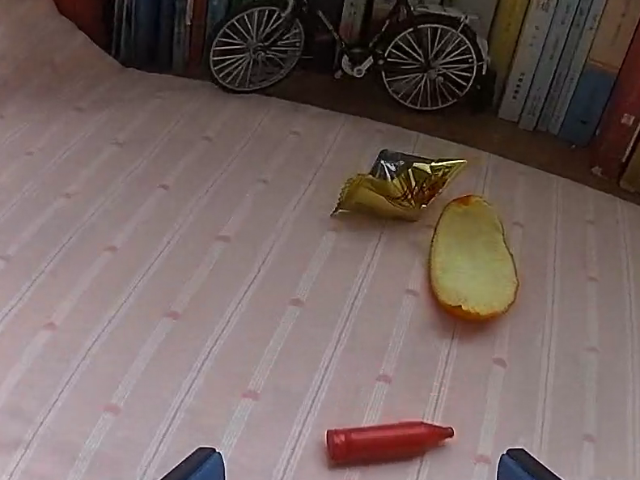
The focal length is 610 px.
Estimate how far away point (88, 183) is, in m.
0.28
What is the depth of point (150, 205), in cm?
27.7
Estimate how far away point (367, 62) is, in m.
0.35
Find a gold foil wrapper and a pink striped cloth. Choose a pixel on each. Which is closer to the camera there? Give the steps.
Gold foil wrapper: pixel (402, 184), depth ≈ 27.7 cm
Pink striped cloth: pixel (34, 268), depth ≈ 23.9 cm
Compare the depths: 23.9 < 27.7
Closer: pink striped cloth
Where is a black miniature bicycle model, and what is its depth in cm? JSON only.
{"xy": [430, 60], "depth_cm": 35.8}
